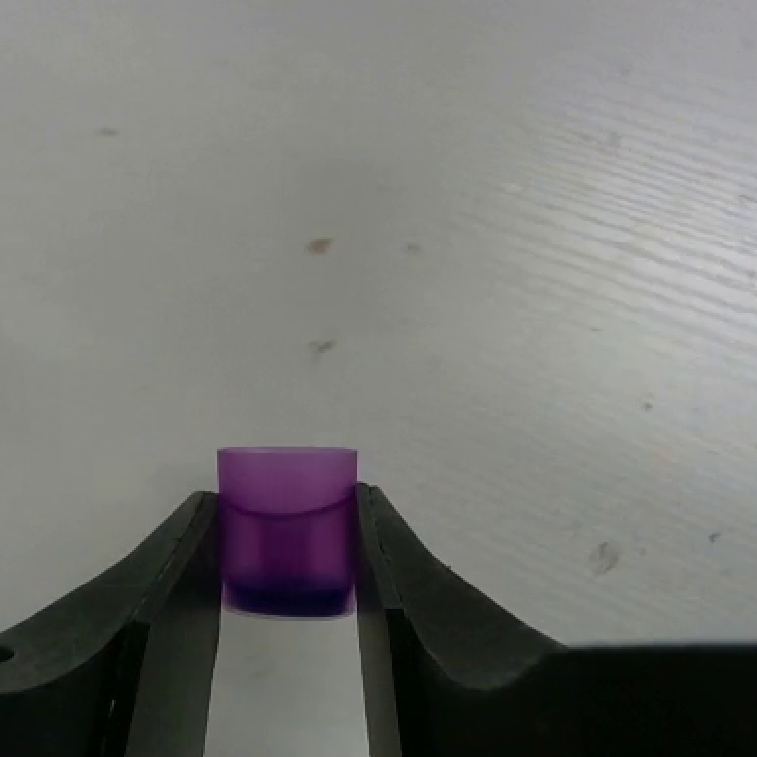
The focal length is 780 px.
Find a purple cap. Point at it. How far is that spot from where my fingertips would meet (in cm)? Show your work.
Where the fingertips would meet: at (289, 506), depth ≈ 14.9 cm
Purple cap: at (288, 513), depth ≈ 14.0 cm
Forward = object depth - fingertip depth = 14.0 - 14.9 = -0.9 cm
Right of the fingertips ≈ 0.0 cm
Down from the fingertips ≈ 0.0 cm
Distance = √(forward² + right² + down²) = √((-0.9)² + 0.0² + 0.0²) = 0.9 cm
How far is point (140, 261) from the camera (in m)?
0.216
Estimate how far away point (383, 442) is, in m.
0.204
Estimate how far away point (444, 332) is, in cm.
20.2
